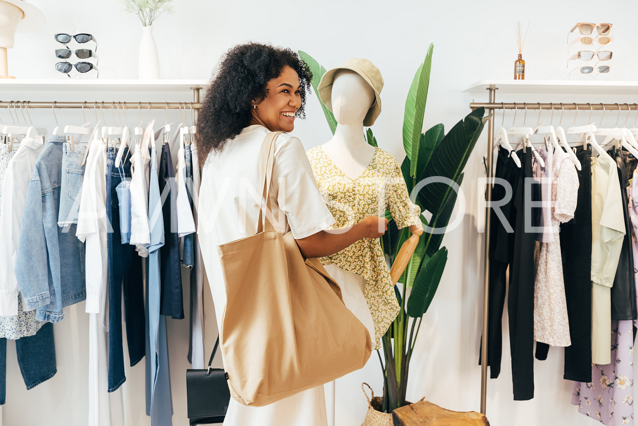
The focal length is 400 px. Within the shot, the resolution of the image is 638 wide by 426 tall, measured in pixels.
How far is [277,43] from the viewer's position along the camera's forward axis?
6.72ft

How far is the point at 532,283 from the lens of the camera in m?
1.80

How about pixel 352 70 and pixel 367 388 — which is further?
pixel 367 388

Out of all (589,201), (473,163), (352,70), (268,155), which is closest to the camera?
(268,155)

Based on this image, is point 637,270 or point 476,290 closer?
point 637,270

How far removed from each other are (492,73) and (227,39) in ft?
4.57

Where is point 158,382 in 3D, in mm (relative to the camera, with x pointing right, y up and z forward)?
(-714, -754, 1777)

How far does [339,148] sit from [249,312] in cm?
70

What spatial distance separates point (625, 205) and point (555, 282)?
17.9 inches

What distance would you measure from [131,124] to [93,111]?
19cm

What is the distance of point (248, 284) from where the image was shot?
87 cm

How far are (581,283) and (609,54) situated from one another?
113 centimetres

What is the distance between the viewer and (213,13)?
2020 millimetres

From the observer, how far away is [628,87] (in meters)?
1.92

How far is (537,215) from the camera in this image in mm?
1802

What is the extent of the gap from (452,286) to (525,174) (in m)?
0.71

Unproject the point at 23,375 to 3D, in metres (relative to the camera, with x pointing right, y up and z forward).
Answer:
(-1.35, -0.74, 1.83)

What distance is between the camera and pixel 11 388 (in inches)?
80.9

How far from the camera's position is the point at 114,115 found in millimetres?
1989

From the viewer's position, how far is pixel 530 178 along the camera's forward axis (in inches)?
71.8

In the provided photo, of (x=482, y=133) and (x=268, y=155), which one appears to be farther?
(x=482, y=133)

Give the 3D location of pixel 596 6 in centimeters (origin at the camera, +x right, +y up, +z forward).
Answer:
(149, 110, 214)

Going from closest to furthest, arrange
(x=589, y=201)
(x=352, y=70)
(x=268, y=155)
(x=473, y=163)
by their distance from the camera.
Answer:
(x=268, y=155) < (x=352, y=70) < (x=589, y=201) < (x=473, y=163)
